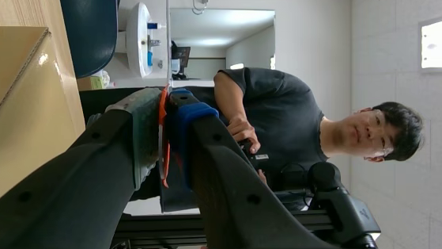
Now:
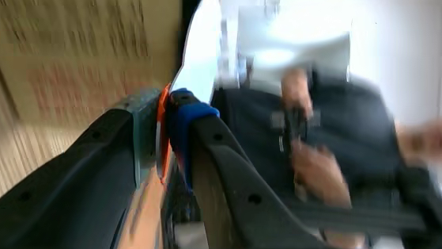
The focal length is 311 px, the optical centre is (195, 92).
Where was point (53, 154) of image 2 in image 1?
out of view
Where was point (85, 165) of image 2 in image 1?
on the gripper
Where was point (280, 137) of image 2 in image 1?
hidden
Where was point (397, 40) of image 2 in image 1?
[314, 28]
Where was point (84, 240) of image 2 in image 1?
on the gripper
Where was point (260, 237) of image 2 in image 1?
on the gripper
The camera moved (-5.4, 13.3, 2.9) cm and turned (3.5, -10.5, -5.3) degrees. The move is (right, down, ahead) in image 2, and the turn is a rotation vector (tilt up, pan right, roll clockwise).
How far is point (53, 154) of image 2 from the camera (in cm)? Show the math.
In image 1: out of view, so can't triangulate
Estimated depth ≈ 23.0 cm
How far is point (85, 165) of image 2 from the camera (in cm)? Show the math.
In image 1: it moves with the camera, so can't triangulate
Estimated depth ≈ 6.9 cm
